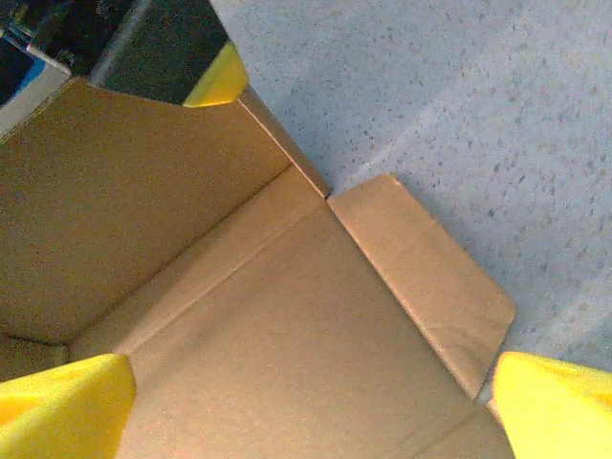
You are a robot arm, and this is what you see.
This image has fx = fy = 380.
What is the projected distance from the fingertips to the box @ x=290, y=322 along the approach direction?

13.1 cm

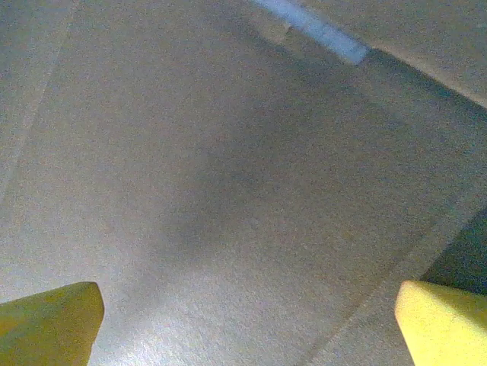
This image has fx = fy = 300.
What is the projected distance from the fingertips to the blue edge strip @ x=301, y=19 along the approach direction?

4.2 cm

